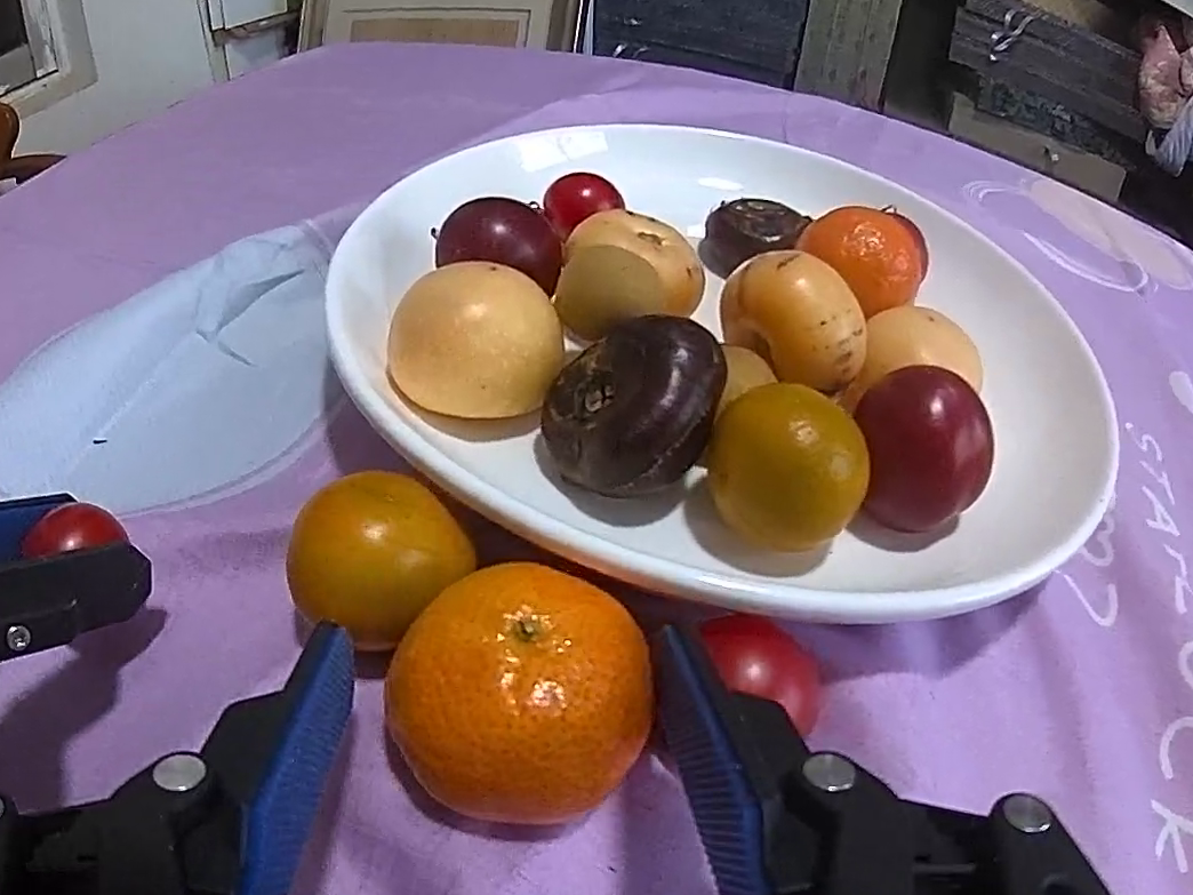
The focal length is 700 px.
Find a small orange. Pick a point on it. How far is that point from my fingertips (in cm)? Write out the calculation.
Where the fingertips would meet: pixel (505, 658), depth ~ 12.9 cm
Small orange: pixel (521, 679), depth ~ 10.5 cm
Forward = object depth - fingertip depth = 10.5 - 12.9 = -2.4 cm
Right of the fingertips ~ 0.2 cm
Down from the fingertips ~ -0.3 cm
Total distance = sqrt(forward**2 + right**2 + down**2) = sqrt((-2.4)**2 + 0.2**2 + (-0.3)**2) = 2.4 cm
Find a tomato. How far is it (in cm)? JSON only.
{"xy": [755, 658], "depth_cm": 11.9}
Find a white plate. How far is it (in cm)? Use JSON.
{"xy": [1041, 503], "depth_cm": 14.7}
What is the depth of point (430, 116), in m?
0.423
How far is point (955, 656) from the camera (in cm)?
14.2
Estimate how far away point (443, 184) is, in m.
0.256
